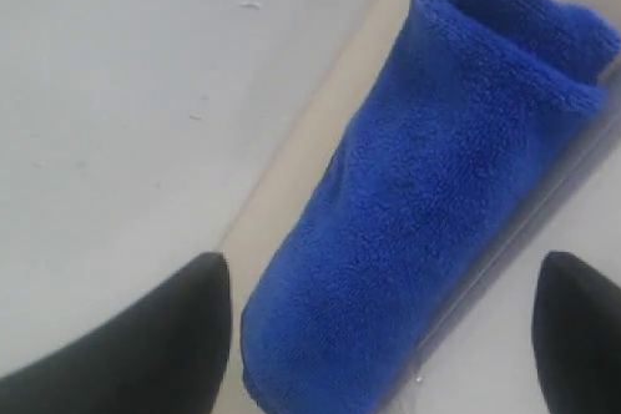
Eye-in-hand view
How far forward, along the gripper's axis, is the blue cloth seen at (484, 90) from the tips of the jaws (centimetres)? 4.8 cm
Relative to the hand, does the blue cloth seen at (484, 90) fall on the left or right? right
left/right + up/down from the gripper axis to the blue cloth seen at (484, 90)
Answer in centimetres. right by 2.3 cm, up by 3.5 cm
